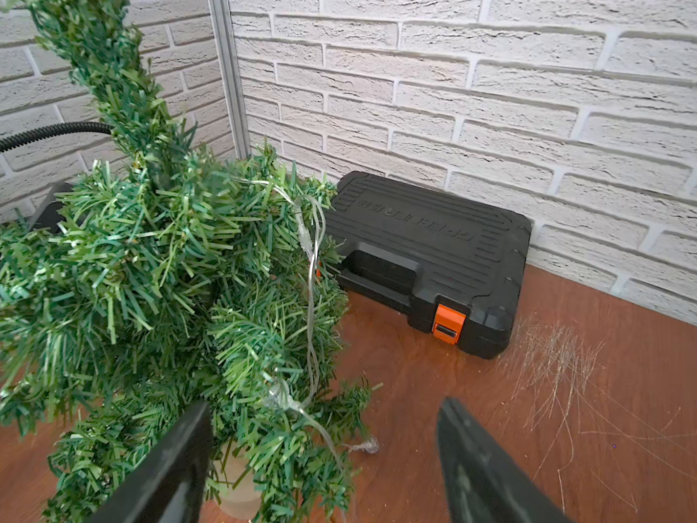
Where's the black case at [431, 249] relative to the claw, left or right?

right

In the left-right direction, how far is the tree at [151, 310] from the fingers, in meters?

0.086 to the left

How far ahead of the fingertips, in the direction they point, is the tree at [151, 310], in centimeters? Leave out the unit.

6.4

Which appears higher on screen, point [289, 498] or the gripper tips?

the gripper tips

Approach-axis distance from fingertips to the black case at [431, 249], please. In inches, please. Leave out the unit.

15.0

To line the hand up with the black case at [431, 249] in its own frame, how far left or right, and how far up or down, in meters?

0.161 to the right / 0.163 down

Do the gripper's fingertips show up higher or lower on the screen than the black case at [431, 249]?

lower

